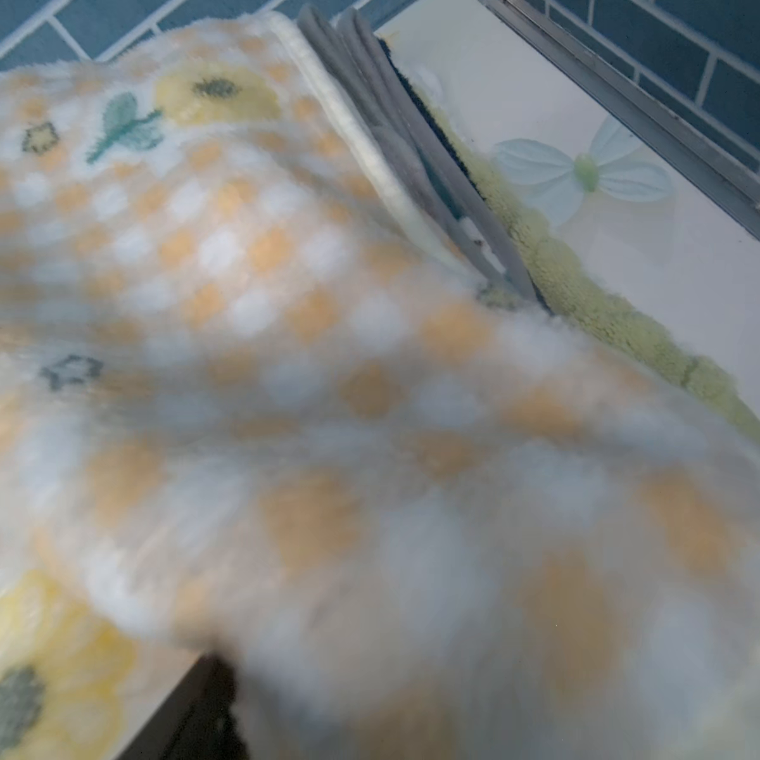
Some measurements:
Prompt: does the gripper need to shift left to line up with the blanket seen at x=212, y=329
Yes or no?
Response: Yes.

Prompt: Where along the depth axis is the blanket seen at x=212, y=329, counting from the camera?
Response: 12.6 cm.

